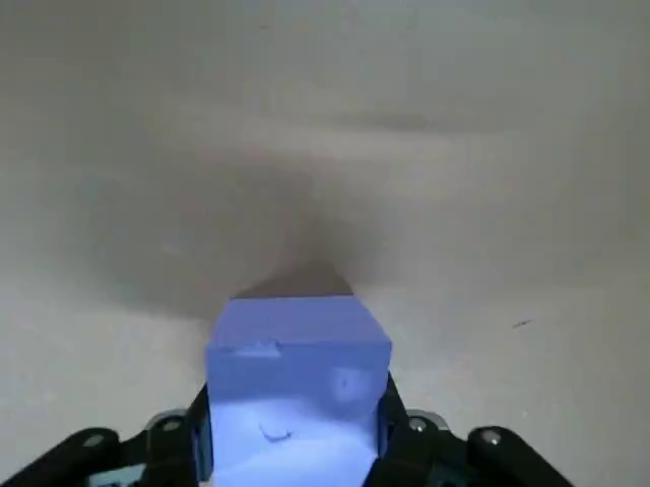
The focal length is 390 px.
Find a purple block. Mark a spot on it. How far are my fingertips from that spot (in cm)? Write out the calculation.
Where the fingertips would meet: pixel (304, 382), depth ≈ 15.6 cm
Purple block: pixel (299, 364), depth ≈ 12.2 cm
Ahead = object depth − fingertip depth = 12.2 − 15.6 = -3.4 cm
Right of the fingertips ≈ 0.0 cm
Down from the fingertips ≈ -1.7 cm
Total distance = √(ahead² + right² + down²) = √((-3.4)² + 0.0² + (-1.7)²) = 3.8 cm
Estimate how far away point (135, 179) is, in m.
0.17
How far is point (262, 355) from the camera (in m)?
0.12
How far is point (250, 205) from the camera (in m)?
0.17
